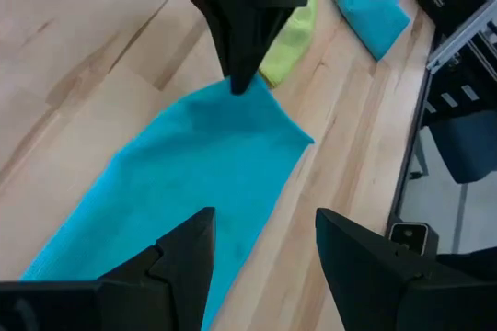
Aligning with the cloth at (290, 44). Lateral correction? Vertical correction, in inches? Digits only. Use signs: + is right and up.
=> +1.9, +2.9
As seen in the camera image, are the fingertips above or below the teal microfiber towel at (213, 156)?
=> below
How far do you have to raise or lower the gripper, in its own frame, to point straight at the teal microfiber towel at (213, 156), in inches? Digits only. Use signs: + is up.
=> -1.2
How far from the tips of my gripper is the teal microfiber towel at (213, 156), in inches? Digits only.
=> 7.0
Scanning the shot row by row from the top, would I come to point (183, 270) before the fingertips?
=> no
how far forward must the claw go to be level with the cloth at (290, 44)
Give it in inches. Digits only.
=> 10.8
